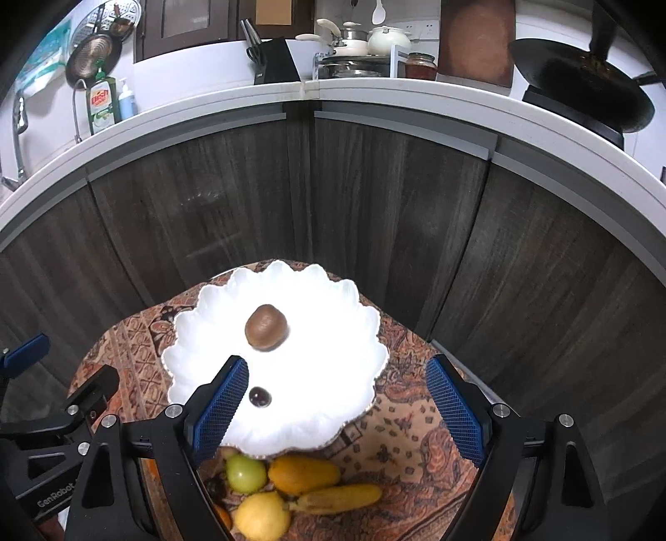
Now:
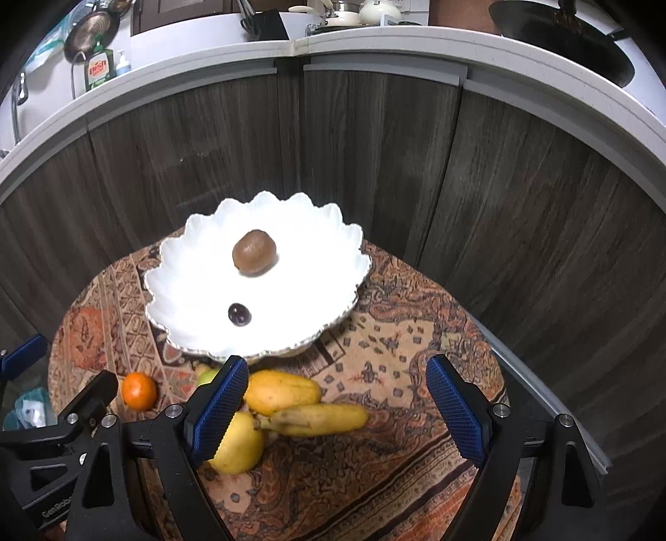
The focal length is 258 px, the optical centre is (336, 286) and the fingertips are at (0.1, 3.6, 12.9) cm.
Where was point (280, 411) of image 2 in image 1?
[306, 495]
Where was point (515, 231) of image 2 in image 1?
[530, 313]
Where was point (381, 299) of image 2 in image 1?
[397, 380]
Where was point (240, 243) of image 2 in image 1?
[252, 318]
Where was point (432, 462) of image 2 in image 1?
[436, 526]
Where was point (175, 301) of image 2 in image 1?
[193, 381]
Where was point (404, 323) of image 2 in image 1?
[418, 403]
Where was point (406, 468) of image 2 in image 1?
[413, 531]
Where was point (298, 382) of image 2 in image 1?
[320, 467]
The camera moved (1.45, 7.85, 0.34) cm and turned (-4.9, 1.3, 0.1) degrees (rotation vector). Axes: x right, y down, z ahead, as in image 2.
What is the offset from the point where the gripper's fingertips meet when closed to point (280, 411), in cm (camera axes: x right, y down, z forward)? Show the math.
In image 1: (306, 495)
Lens distortion: too large to triangulate
Depth by eye: about 19.3 cm
Right of the camera: about -4.6 cm
Down from the camera: about 10.5 cm
Offset = (right, down, depth) - fingertips = (-4.6, 10.5, 19.3) - (0.1, 3.6, 12.9) = (-4.7, 6.9, 6.4) cm
Would the fingertips close on that exact spot? no
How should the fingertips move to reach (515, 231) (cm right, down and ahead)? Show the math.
In image 1: (530, 313)
Lens distortion: too large to triangulate
Depth by eye: about 25.2 cm
Right of the camera: about 21.6 cm
Down from the camera: about -6.6 cm
Offset = (right, down, depth) - fingertips = (21.6, -6.6, 25.2) - (0.1, 3.6, 12.9) = (21.5, -10.2, 12.3) cm
Would the fingertips close on that exact spot? no
